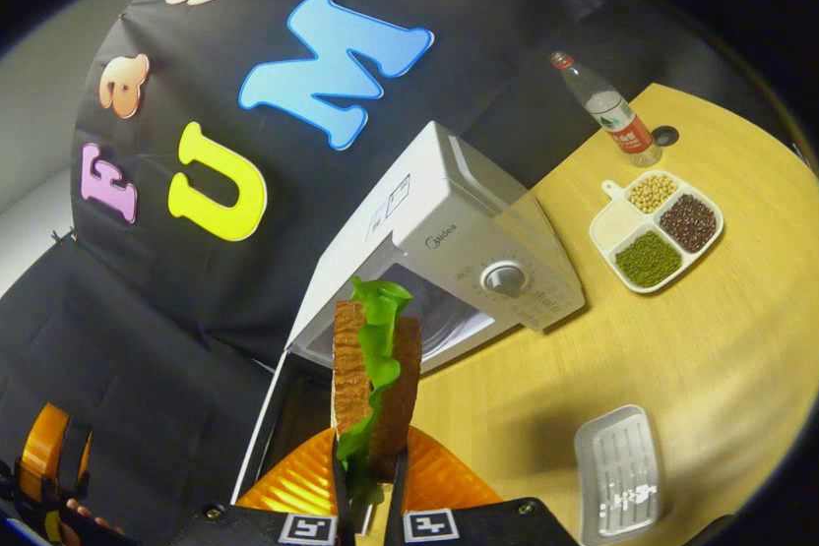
[request] I want to know how far the sandwich is from the camera. (in cm) Just the number.
[reply] 11.2
[request] Judging by the image, how wide do you think the sandwich is? (in cm) Just the number.
[reply] 3.0
[request] How far from the camera would you say the microwave is? (in cm) Just the number.
[reply] 25.9
